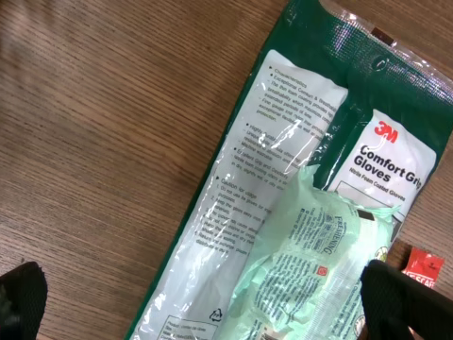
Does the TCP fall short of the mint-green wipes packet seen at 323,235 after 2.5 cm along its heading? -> Yep.
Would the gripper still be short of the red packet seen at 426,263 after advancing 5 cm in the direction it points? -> Yep.
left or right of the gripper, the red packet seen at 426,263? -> right
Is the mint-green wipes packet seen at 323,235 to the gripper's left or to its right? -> right
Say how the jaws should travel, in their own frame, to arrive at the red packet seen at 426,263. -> Right 14.6 cm, down 7.2 cm, forward 8.3 cm.
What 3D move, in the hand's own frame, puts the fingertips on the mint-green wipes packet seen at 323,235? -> Right 5.7 cm, down 2.1 cm, forward 4.8 cm.
